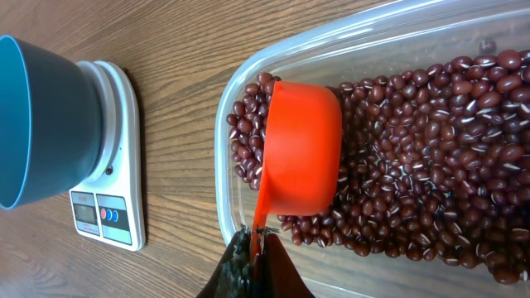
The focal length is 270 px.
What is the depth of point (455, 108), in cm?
11.6
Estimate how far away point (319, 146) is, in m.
0.109
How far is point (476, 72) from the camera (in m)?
0.106
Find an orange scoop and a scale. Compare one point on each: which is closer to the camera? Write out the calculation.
Orange scoop: pixel (304, 120), depth ≈ 11.0 cm
Scale: pixel (105, 197), depth ≈ 31.2 cm
Depths: 11.0 < 31.2
Closer to the camera: orange scoop
